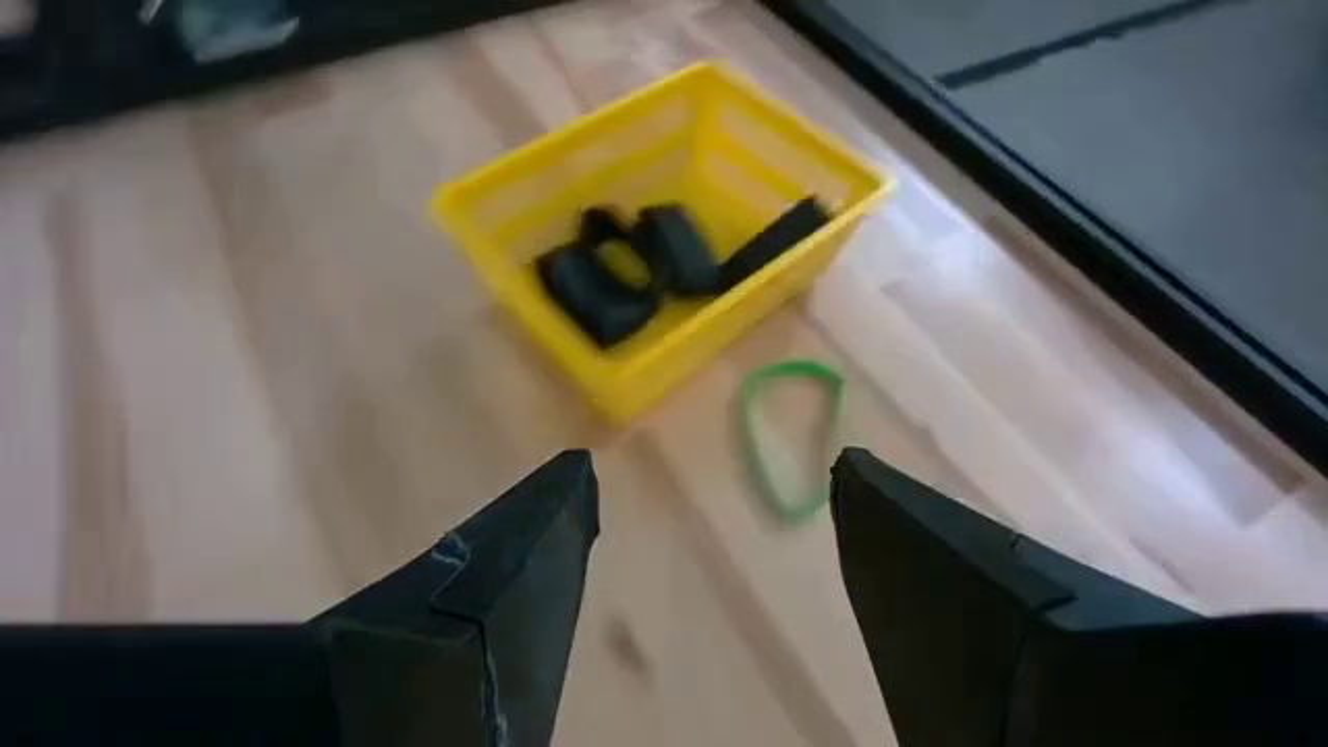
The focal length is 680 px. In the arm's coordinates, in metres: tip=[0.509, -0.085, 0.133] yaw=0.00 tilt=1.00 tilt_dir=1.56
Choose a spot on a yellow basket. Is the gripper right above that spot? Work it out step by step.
Yellow basket: at (702, 146)
Going straight down, the gripper lands at: (684, 677)
Offset right in the image ≈ 0.010 m
Offset up in the image ≈ 0.238 m
Image right, in the arm's axes = (cos(yaw), sin(yaw)) = (cos(0.00), sin(0.00)) = (1.000, 0.000)
Image up, in the arm's axes = (-sin(yaw), cos(yaw)) = (0.000, 1.000)
Move = offset right × image right + offset up × image up = 0.010 × (1.000, 0.000) + 0.238 × (0.000, 1.000) = (0.010, 0.238) m
New position = tip + move = (0.509, -0.085) + (0.010, 0.238) = (0.519, 0.153) m
Length of the move = √(0.010² + 0.238²) = 0.238 m
Lined up (within 0.02 m)? 0.238 ≥ 0.02, so no
